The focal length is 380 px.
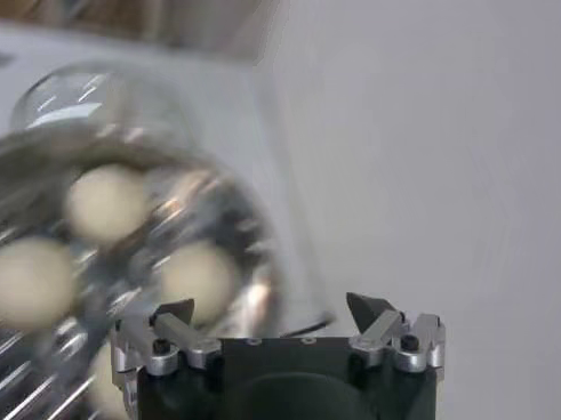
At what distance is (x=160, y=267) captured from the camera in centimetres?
36.7

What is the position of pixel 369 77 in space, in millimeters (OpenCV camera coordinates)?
(118, -178, 515)

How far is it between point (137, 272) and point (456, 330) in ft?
1.036

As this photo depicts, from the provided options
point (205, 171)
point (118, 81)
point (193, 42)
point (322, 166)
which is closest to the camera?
point (205, 171)

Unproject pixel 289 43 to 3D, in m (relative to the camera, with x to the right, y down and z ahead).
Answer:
(0.016, -0.317, 0.725)

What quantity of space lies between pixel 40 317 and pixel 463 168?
1.323 feet

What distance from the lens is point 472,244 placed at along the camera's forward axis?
14.24 inches

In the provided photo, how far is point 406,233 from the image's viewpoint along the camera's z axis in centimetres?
44.5

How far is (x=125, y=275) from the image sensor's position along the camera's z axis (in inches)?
13.96

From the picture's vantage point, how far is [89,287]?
1.108 feet

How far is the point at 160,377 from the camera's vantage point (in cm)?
13.7

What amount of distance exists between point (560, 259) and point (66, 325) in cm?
40.2

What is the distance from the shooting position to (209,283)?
347mm

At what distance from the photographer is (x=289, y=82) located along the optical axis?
0.720 m

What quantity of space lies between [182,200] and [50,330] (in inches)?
6.82

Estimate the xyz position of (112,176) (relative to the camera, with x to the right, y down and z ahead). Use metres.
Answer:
(-0.164, -0.033, 0.356)

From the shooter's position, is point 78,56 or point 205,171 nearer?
point 205,171

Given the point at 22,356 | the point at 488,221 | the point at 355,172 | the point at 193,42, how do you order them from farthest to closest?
the point at 193,42 → the point at 355,172 → the point at 488,221 → the point at 22,356

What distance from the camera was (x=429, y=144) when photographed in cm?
42.0

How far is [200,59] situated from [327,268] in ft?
1.692

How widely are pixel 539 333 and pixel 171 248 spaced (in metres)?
0.330

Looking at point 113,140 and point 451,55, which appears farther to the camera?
point 451,55

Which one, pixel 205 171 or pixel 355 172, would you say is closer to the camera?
pixel 205 171
